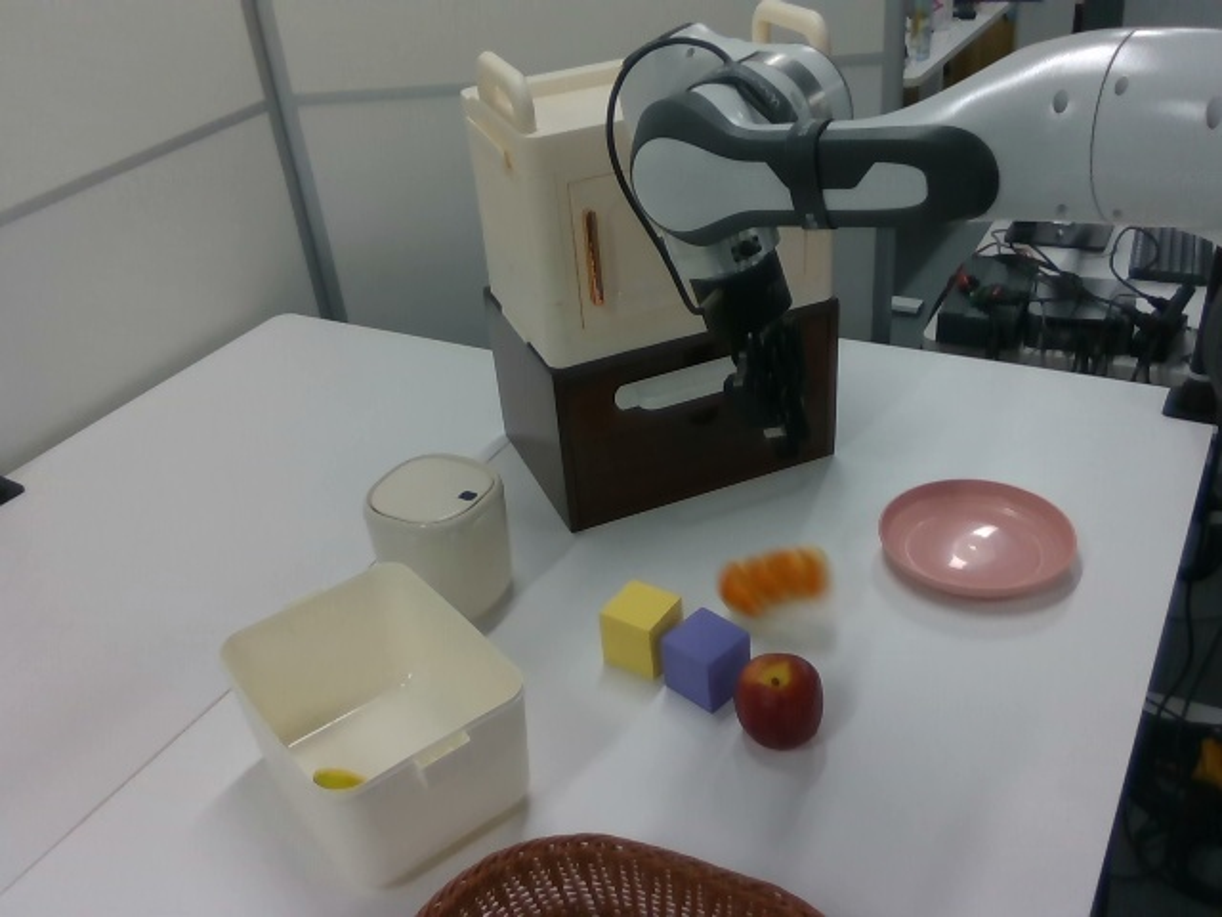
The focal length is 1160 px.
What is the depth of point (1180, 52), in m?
0.62
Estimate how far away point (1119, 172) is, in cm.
64.0
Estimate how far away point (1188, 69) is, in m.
0.61
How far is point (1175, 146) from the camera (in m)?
0.62
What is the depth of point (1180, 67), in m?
0.62
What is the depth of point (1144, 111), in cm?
62.2
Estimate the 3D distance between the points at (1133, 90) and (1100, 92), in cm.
1.7
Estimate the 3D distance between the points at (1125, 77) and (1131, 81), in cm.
0.4
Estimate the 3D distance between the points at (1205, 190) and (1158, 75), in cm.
6.6
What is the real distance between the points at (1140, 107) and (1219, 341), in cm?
13.3
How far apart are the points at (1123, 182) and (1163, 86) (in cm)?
5.2
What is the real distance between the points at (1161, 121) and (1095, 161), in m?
0.04
